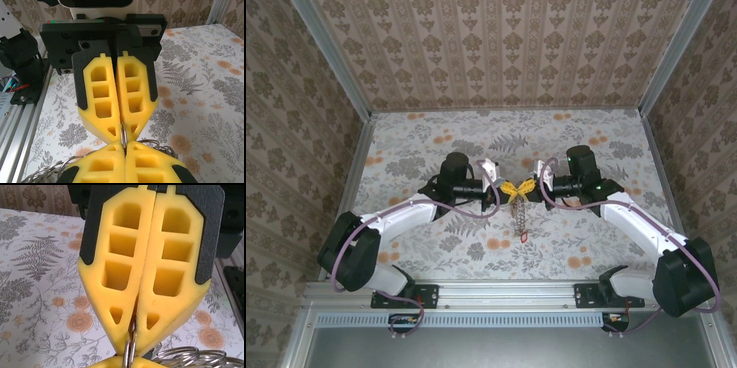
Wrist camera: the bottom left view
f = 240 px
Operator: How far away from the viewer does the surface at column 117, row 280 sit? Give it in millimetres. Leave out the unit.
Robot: 97
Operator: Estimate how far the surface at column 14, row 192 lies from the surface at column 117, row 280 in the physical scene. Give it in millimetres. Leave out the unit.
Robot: 677
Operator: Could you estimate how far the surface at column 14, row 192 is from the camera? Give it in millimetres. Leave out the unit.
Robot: 657
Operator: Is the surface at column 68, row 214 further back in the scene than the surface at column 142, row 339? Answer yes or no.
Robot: Yes.
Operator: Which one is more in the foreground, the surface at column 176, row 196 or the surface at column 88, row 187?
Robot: surface at column 176, row 196
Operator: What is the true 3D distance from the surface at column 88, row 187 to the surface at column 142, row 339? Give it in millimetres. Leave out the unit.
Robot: 84
